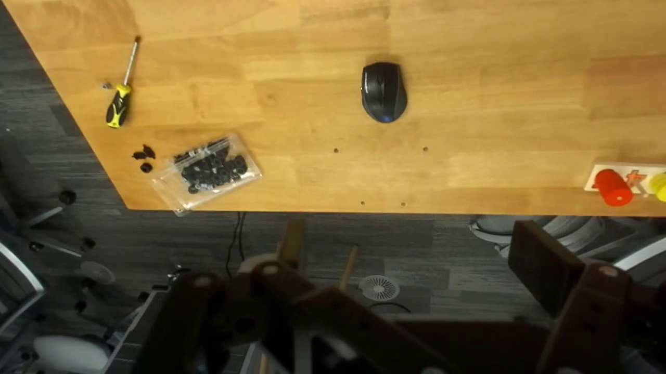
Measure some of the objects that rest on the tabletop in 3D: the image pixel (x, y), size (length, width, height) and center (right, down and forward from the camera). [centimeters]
- black computer mouse: [384, 96], [9.1, 6.5, 2.9], [8.0, -15.1, 60.2] cm

